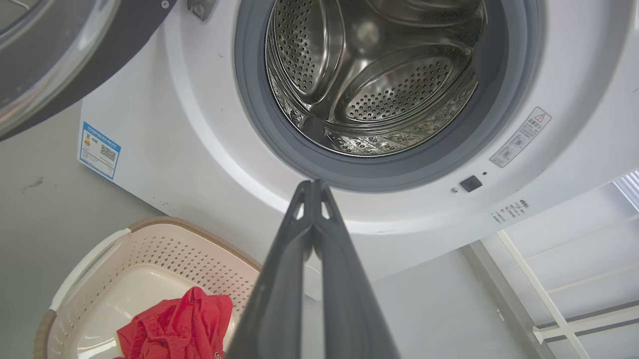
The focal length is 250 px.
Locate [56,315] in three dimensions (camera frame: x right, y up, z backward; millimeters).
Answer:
(-285, -155, -249)

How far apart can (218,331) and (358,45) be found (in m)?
0.675

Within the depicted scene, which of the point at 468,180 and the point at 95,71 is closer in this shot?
the point at 95,71

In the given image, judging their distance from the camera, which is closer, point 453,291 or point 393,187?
point 393,187

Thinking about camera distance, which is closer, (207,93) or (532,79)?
(532,79)

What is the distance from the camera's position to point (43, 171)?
0.428m

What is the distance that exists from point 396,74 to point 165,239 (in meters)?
0.641

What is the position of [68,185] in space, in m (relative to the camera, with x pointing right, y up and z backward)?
(-0.471, -0.021, -0.443)

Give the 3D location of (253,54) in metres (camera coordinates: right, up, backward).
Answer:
(-0.079, 0.146, -0.298)

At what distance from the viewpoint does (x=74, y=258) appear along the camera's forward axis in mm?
394

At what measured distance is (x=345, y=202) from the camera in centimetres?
41.8

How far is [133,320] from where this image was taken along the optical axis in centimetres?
35.5

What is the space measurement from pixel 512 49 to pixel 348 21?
0.429 m

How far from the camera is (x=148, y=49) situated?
0.292 m

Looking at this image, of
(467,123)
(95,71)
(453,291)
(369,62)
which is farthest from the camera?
(453,291)

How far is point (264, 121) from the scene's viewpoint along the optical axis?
352mm

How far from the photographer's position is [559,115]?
10.85 inches

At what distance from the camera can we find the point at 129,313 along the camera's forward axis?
397 millimetres

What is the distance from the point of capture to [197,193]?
44.0 cm

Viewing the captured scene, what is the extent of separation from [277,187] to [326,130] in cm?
32.9

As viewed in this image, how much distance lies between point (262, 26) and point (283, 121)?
0.490 feet

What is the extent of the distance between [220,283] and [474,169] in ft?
1.581

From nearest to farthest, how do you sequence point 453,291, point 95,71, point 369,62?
point 95,71 < point 369,62 < point 453,291
